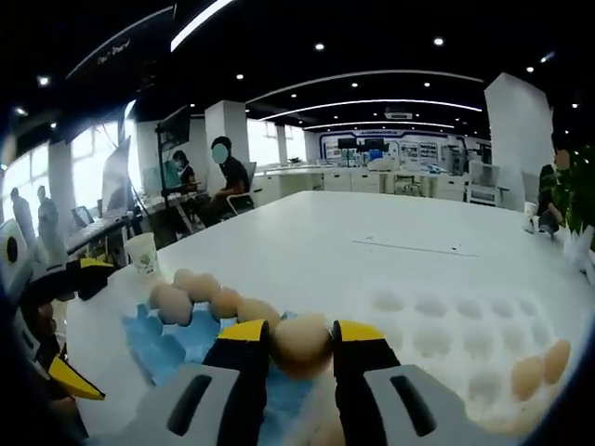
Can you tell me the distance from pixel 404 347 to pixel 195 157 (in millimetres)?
5461

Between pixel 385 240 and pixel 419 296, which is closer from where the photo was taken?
pixel 419 296

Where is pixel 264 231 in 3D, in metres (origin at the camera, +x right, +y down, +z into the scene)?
(-0.098, 0.004, 0.521)

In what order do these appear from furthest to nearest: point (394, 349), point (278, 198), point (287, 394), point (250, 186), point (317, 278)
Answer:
point (278, 198) > point (250, 186) > point (317, 278) > point (394, 349) > point (287, 394)

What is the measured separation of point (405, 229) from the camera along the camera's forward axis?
0.449 m

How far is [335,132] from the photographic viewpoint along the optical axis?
234.07 inches

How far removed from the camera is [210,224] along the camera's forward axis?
1892mm

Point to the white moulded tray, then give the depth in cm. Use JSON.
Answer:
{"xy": [437, 325], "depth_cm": 13.7}

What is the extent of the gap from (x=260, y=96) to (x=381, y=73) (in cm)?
277.2

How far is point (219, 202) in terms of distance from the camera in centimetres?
185.0

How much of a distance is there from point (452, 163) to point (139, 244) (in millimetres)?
3488

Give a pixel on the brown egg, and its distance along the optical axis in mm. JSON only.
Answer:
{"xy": [300, 340], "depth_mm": 93}

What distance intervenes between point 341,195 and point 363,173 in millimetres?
1737

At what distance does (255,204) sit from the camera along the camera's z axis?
2139 millimetres

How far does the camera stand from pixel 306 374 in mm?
90

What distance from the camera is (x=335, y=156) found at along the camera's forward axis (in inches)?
243.72

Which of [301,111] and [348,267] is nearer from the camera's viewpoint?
[348,267]

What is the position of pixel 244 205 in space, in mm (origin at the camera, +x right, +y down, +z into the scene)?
(-599, -262, 2028)

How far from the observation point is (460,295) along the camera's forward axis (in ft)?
0.538
